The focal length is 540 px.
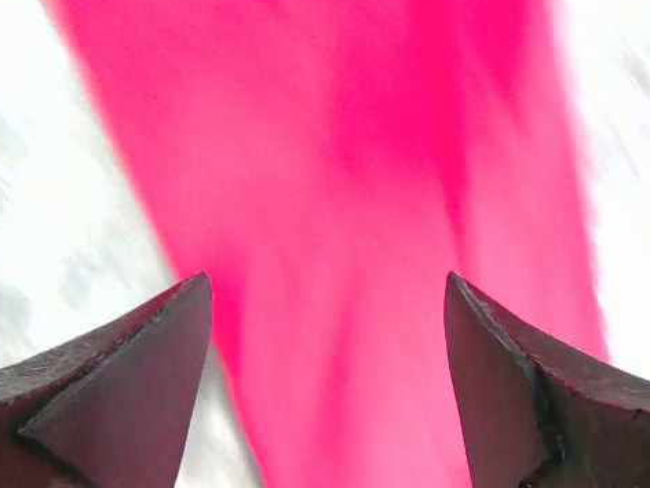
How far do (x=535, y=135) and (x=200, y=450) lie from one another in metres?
0.255

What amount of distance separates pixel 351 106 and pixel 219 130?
0.068 meters

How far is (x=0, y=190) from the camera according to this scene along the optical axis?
0.749 ft

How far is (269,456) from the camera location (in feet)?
0.938

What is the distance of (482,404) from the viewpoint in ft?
0.345

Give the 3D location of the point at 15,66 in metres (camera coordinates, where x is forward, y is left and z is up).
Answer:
(0.222, 0.127, 0.073)

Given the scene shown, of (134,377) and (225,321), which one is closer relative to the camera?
(134,377)

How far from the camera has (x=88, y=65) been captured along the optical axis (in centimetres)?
22.9

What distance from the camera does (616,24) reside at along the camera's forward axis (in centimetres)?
32.4

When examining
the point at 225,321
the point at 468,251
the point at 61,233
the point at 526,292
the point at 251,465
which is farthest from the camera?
the point at 526,292

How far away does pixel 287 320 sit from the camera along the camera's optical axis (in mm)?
277

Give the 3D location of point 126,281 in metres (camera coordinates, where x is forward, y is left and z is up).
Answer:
(0.252, 0.091, -0.017)

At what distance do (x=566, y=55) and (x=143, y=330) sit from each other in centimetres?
30.6

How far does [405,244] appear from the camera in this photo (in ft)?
0.971

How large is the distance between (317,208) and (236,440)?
12.6 cm

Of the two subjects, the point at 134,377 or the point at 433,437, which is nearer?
the point at 134,377

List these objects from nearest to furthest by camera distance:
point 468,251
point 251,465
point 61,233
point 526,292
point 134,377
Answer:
point 134,377
point 61,233
point 251,465
point 468,251
point 526,292

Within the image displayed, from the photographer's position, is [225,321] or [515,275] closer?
[225,321]

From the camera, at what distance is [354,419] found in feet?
0.994

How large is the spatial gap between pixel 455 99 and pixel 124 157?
0.171 m

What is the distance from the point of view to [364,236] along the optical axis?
0.286 meters

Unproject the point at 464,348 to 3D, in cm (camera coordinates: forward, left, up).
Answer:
(12.0, -3.1, -2.3)

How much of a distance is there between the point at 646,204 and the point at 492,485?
328 millimetres
